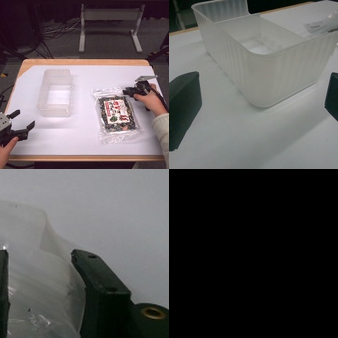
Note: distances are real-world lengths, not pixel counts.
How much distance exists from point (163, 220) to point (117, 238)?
0.027m

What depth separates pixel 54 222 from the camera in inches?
5.78

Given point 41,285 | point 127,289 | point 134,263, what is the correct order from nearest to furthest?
point 127,289, point 41,285, point 134,263

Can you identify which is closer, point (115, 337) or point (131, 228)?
point (115, 337)

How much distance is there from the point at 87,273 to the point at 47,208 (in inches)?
3.05

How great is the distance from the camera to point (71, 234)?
0.143 meters

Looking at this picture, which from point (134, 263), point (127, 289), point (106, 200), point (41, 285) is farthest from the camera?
point (106, 200)

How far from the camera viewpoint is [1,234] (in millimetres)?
130

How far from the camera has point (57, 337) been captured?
91 millimetres

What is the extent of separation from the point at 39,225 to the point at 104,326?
0.082 meters

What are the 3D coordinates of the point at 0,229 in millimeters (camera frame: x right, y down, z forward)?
(-44, -12, 133)

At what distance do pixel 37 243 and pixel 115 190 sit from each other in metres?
0.063

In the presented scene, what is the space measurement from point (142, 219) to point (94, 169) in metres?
0.047

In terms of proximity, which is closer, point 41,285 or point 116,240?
point 41,285

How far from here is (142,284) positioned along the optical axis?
131 mm

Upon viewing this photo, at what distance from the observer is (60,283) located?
0.099m

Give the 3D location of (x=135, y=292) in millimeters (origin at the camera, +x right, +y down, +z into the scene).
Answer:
(22, 18, 128)

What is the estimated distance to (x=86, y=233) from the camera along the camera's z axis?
144 mm

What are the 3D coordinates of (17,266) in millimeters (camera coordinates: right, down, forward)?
(-29, 6, 111)

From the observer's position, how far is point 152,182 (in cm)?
16.9

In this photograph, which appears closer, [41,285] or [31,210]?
[41,285]

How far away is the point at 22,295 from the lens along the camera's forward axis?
0.097 meters

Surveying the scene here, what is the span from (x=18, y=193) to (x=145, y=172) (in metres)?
0.078
